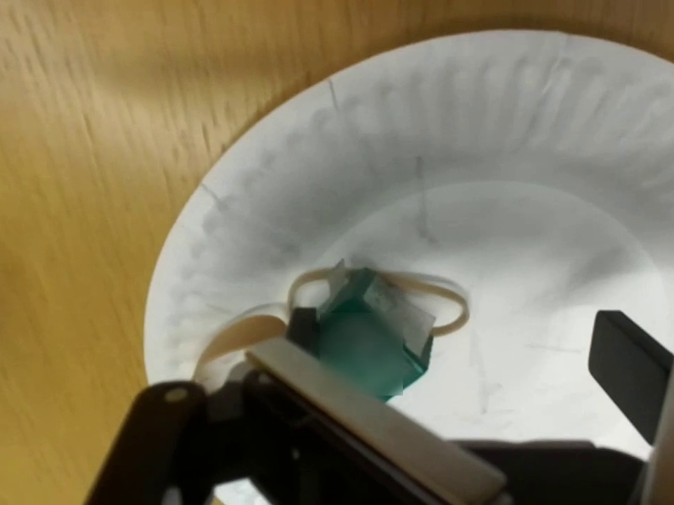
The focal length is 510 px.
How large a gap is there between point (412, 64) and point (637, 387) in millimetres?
107

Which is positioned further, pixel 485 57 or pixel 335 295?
pixel 335 295

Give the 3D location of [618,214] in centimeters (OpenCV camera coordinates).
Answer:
(9.2, -1.2, 16.4)

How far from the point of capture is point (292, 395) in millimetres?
105

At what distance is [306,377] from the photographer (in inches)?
4.34

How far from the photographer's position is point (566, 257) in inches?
6.75

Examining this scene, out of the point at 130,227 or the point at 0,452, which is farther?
the point at 0,452

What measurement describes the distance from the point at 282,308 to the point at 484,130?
90 millimetres

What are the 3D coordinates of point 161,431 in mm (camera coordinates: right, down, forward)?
(-31, 32, 93)

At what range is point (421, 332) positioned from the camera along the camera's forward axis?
17.2cm

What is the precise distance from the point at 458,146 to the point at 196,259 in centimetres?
9.0

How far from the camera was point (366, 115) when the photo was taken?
0.490ft

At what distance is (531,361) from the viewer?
0.631 feet

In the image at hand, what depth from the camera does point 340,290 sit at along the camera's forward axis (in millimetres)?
172

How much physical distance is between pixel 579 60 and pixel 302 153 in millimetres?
82

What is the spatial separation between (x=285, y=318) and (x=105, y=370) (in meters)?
0.076

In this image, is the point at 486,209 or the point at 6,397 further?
the point at 6,397

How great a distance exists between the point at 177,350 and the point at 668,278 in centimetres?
17.3

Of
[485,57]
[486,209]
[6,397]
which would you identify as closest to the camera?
[485,57]

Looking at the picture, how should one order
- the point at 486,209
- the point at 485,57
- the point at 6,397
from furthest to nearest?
1. the point at 6,397
2. the point at 486,209
3. the point at 485,57

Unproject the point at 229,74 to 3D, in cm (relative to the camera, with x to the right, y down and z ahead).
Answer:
(-3.1, -5.1, 14.9)

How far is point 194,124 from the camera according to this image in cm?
15.6

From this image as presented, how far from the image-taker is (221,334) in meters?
0.180
